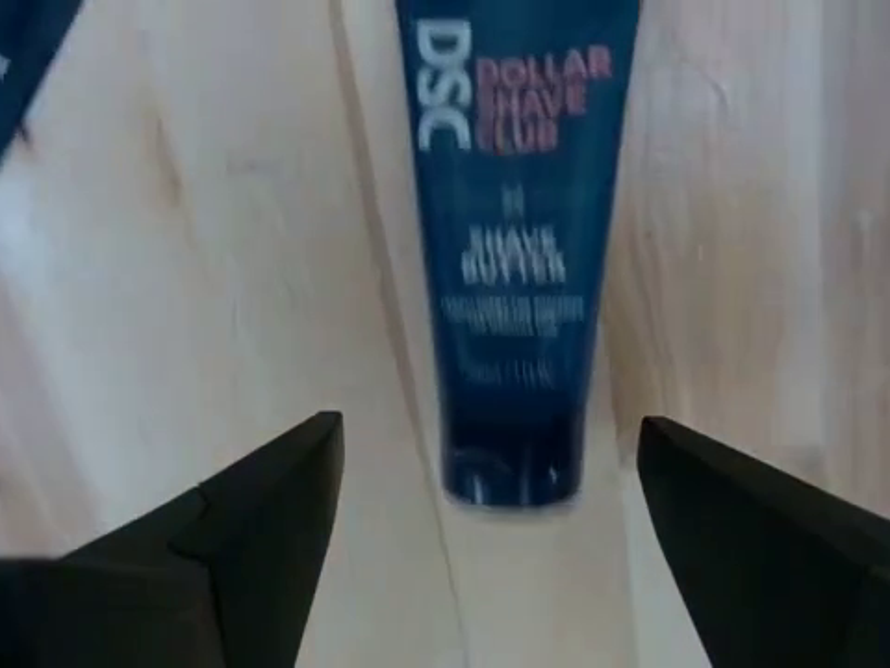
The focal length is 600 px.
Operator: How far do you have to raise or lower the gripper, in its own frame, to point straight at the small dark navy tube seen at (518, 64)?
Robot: Up by 6.4 cm.
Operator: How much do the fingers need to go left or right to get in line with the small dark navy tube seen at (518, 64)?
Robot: Right by 0.5 cm.
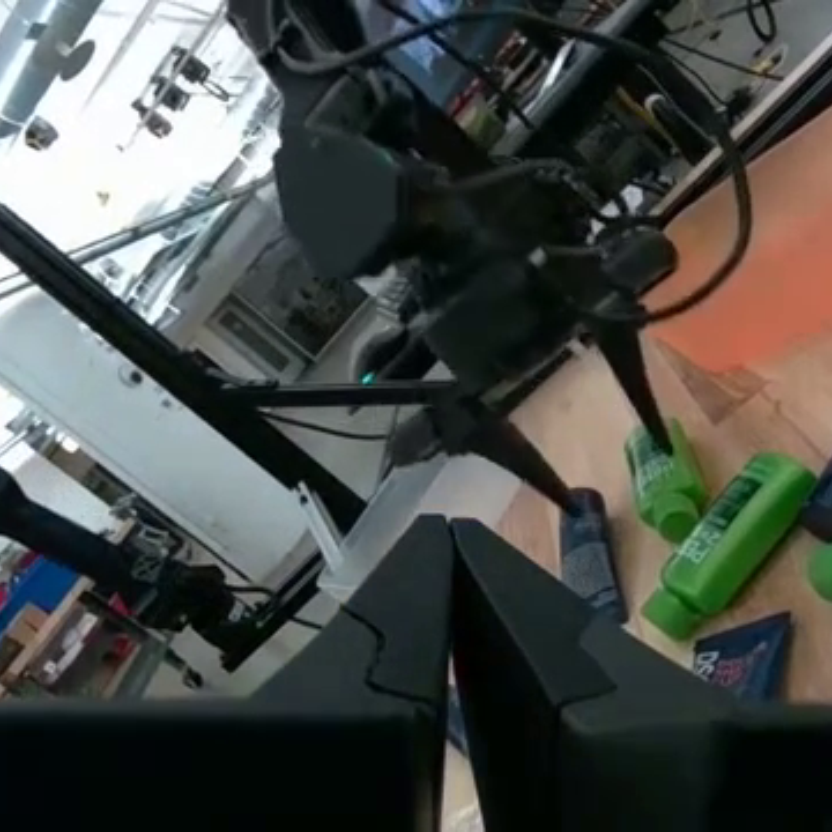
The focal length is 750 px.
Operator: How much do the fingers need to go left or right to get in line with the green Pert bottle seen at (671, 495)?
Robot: Right by 14.7 cm.
